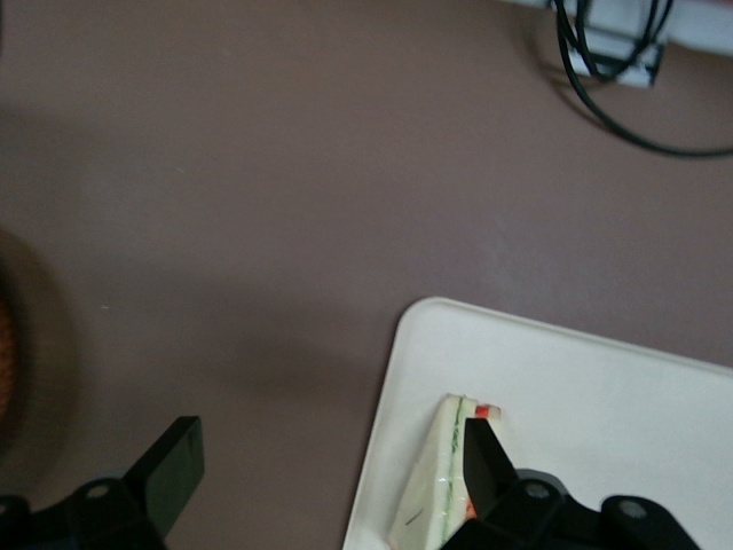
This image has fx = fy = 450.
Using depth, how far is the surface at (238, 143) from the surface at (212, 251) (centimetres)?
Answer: Roughly 9.9 cm in a straight line.
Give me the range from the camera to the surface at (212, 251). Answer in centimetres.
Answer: That's 39.3 cm.
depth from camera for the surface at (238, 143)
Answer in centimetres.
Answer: Around 39.4 cm.
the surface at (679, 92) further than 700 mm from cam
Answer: no
